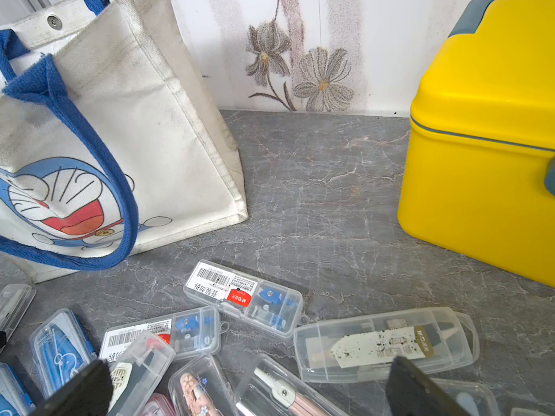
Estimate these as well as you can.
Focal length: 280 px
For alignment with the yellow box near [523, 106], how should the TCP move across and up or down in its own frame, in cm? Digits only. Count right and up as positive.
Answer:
[15.4, 7.1]
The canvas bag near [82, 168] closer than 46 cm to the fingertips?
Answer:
Yes.
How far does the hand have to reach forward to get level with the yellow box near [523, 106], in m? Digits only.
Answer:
0.103
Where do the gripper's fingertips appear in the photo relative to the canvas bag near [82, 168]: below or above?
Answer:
Below.
